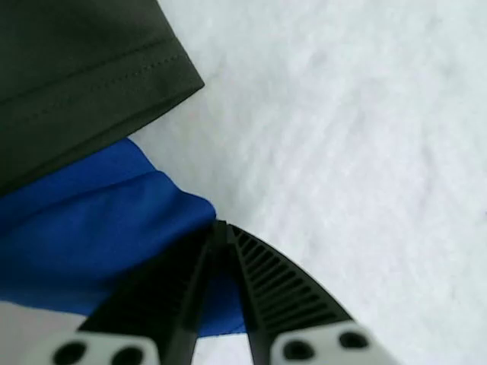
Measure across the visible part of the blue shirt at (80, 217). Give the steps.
Physical size ≈ 3.7 cm
Edge pixels: (47, 174), (123, 275)
Size in the image = √((123 - 47)² + (275 - 174)²) = 126 px
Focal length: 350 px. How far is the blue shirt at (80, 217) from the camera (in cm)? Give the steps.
Depth = focal length × physical size / size in the image = 350 × 3.7 / 126 = 10.3 cm
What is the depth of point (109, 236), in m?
0.106
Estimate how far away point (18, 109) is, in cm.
9.0
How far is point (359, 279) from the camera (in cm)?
13.3
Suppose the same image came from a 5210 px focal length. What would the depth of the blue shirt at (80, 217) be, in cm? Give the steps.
Depth = focal length × physical size / size in the image = 5210 × 3.7 / 126 = 153.0 cm
